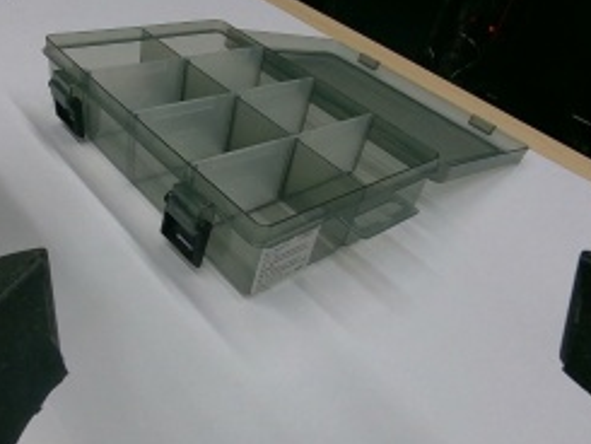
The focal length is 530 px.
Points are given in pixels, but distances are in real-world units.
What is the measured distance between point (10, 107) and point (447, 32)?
1797 millimetres

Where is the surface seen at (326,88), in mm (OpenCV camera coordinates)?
(19, -82, 325)

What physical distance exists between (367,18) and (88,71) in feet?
4.948

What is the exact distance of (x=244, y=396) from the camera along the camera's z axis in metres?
0.191

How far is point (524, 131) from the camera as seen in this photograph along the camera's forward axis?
1.625 feet

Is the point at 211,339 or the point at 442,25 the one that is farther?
the point at 442,25

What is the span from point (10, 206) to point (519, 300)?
0.831 feet

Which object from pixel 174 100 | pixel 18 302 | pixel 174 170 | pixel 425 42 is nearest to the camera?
pixel 18 302

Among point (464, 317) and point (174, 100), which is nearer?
point (464, 317)

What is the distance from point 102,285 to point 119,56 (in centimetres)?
17.6

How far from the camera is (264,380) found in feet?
0.652

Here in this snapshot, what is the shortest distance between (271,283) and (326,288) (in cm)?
2.8

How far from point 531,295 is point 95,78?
25.5 cm

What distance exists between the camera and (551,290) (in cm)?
28.1

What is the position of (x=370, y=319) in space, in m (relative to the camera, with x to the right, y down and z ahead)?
(0.033, 0.044, 0.236)

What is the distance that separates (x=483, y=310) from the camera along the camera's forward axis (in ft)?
0.848

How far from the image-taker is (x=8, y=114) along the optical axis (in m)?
0.298

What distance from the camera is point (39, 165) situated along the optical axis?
10.56 inches

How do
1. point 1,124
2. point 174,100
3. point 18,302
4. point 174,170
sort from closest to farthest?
point 18,302
point 174,170
point 1,124
point 174,100

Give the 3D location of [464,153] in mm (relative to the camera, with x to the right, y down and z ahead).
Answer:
(118, -48, 378)

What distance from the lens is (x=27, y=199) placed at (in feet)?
0.806

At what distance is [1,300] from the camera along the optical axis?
66mm

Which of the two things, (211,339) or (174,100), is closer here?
(211,339)
